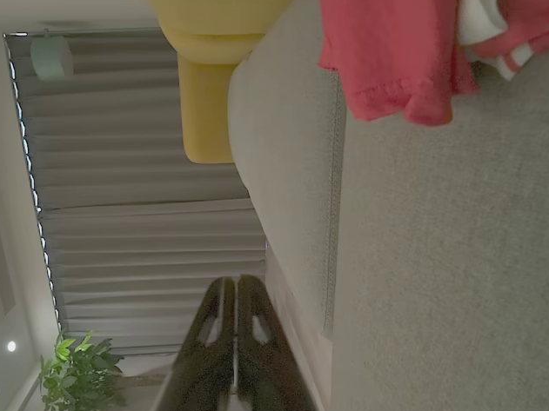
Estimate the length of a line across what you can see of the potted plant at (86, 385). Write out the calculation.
Physical span ≈ 61.7 cm
Opposite edges: (40, 390), (117, 383)
Apparent span = √((117 - 40)² + (390 - 383)²) = 77 px
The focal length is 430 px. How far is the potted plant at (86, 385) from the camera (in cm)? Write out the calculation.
Depth = focal length × physical span / apparent span = 430 × 61.7 / 77 = 344.6 cm
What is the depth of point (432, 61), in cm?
15.4
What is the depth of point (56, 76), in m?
3.000
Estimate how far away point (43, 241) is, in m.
3.931
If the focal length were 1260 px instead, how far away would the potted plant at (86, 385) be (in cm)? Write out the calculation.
Depth = focal length × physical span / apparent span = 1260 × 61.7 / 77 = 1009.6 cm
